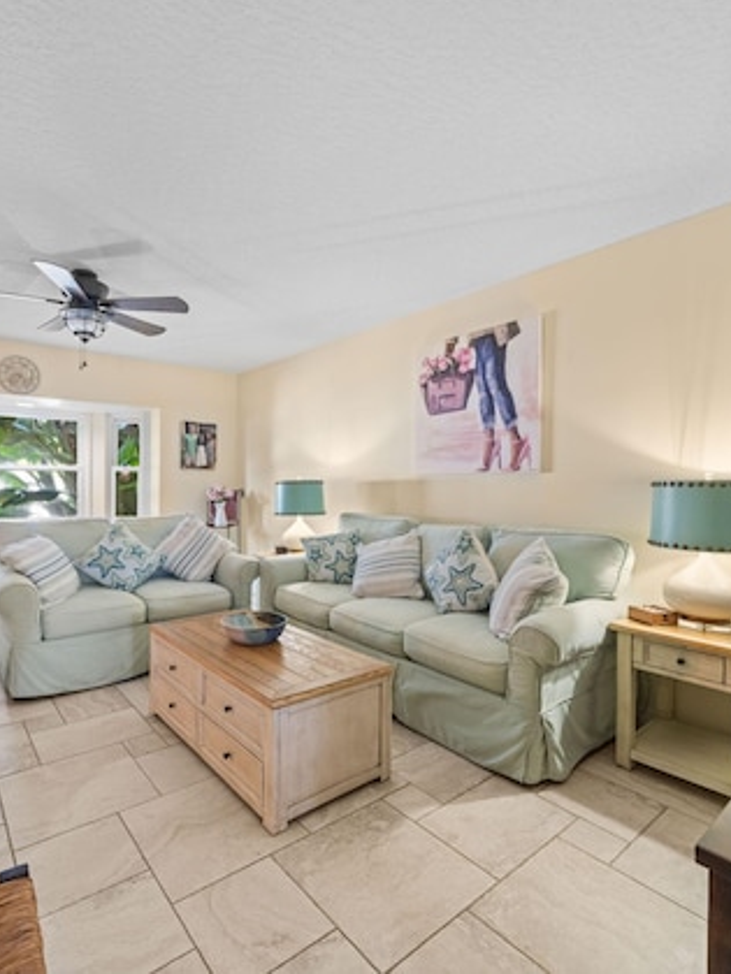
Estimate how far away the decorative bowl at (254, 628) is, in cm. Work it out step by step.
Endpoints: (221, 623), (287, 623)
Real size: about 29.5 cm
Size in pixels = 287 - 221 = 66 px
Focal length: about 520 px
Distance from the camera = focal length * real size / size in pixels = 520 * 29.5 / 66 = 232.4 cm
